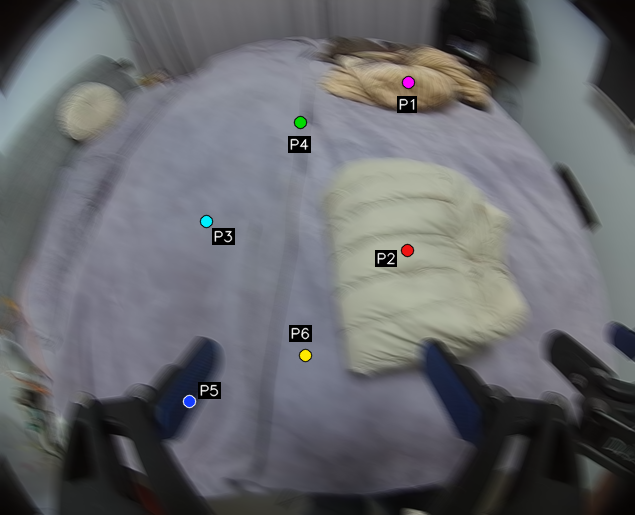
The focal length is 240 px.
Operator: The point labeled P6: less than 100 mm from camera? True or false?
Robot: False
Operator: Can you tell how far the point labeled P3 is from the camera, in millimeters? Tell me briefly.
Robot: 435 mm, roughly.
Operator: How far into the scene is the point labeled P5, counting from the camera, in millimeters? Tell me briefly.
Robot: Around 76 mm.
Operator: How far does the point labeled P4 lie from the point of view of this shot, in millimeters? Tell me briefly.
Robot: Around 533 mm.
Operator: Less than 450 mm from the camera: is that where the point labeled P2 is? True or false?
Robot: True
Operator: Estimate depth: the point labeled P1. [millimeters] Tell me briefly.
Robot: 495 mm, roughly.
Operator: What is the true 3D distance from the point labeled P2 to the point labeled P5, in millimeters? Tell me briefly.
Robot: Approximately 237 mm.
